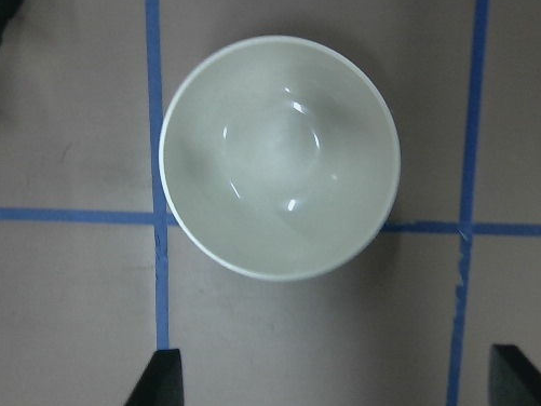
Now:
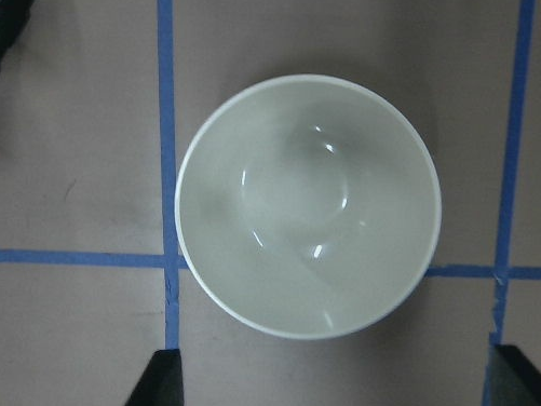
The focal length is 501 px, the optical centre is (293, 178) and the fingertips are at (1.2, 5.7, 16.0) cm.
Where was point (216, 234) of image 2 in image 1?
[200, 188]
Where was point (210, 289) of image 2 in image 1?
[194, 237]
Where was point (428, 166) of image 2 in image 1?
[389, 125]
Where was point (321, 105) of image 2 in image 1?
[293, 67]
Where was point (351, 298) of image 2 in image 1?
[321, 246]
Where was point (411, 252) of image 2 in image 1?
[373, 204]
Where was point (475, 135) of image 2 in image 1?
[438, 100]
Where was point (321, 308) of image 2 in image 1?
[295, 254]
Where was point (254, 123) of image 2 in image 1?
[232, 83]
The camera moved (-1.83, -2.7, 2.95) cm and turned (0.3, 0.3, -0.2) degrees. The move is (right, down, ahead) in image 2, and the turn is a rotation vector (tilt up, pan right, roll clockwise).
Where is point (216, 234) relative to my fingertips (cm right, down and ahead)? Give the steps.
Same point in image 1: (200, 188)
Lens distortion: small
With the camera's turn undone = (200, 188) rotated by (-0.3, -0.3, 0.2) degrees = (197, 190)
Disparity in y = 190 - 234 = -44 px
Pixels from centre = 190 - 178 = 12 px
Depth = (focal length * move down - pixels from centre * move ahead) / disparity = (501 * (-2.7) - 12 * 2.95) / (-44) = (-1352.7 - 35.4) / (-44) = -1388.1 / (-44) = 31.5 cm
Right of the camera = (x - centre x) * depth / focal length = (216 - 293) * 31.5 / 501 = -4.8 cm
Down from the camera = (y - centre y) * depth / focal length = (234 - 178) * 31.5 / 501 = 3.5 cm
From the fingertips = (right, down, depth) - fingertips = (-4.8, 3.5, 31.5) - (1.2, 5.7, 16.0) = (-6.0, -2.2, 15.5) cm
Between the fingers? no
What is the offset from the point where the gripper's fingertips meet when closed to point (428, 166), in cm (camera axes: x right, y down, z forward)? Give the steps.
Same point in image 1: (389, 125)
Lens distortion: small
With the camera's turn undone = (389, 125) rotated by (-0.3, -0.3, 0.2) degrees = (386, 128)
Disparity in x = 386 - 428 = -42 px
Pixels from centre = 386 - 293 = 93 px
Depth = (focal length * move right - pixels from centre * move ahead) / disparity = (501 * (-1.83) - 93 * 2.95) / (-42) = (-916.83 - 274.35) / (-42) = -1191.18 / (-42) = 28.4 cm
Right of the camera = (x - centre x) * depth / focal length = (428 - 293) * 28.4 / 501 = 7.7 cm
Down from the camera = (y - centre y) * depth / focal length = (166 - 178) * 28.4 / 501 = -0.7 cm
From the fingertips = (right, down, depth) - fingertips = (7.7, -0.7, 28.4) - (1.2, 5.7, 16.0) = (6.5, -6.4, 12.4) cm
Between the fingers? no
